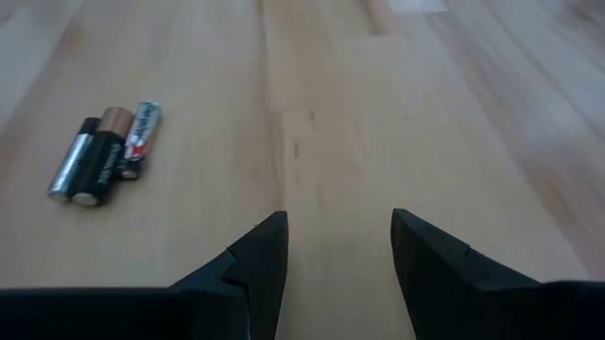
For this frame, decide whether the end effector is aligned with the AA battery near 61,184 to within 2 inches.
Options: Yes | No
No
